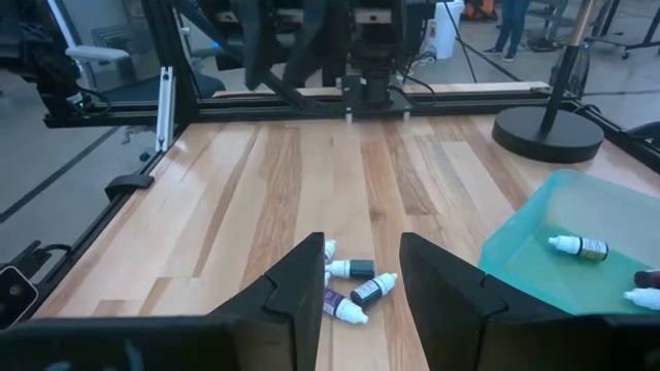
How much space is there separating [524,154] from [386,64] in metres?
0.275

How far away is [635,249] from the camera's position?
0.331m

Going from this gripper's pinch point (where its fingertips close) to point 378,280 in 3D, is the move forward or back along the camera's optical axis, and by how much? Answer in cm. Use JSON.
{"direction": "forward", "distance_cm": 19.3}

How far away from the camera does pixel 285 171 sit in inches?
19.40

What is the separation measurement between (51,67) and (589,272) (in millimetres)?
848

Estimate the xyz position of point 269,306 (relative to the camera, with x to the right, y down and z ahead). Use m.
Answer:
(-0.011, 0.022, 0.061)

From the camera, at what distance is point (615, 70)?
10.808 feet

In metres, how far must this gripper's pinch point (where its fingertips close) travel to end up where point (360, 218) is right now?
0.292

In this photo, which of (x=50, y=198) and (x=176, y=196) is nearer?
(x=176, y=196)

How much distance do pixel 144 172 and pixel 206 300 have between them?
280mm

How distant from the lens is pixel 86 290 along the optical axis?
32.4cm

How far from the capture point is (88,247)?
37.4cm

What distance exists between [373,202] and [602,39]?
16.101 ft

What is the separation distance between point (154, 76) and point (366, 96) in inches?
70.43

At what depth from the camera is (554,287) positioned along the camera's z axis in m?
0.309

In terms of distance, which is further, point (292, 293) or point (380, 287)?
point (380, 287)

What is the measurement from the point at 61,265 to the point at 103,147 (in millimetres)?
2430

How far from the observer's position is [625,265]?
325 millimetres

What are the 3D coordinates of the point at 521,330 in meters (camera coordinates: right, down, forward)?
(0.028, 0.021, 0.049)

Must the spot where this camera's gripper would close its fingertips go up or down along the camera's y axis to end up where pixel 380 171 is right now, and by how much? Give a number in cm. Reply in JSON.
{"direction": "up", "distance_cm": 4.1}

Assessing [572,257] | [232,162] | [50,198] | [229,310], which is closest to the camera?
[229,310]

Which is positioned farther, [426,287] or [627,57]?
[627,57]

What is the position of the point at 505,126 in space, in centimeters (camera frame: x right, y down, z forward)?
(27.8, -9.7, 52.9)

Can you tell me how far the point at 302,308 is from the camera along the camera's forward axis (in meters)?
0.068

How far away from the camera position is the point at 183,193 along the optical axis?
45.4 centimetres

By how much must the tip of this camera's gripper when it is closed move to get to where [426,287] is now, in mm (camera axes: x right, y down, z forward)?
(13, 6, -26)

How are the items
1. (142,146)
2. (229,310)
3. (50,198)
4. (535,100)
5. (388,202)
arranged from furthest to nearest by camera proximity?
(142,146), (50,198), (535,100), (388,202), (229,310)
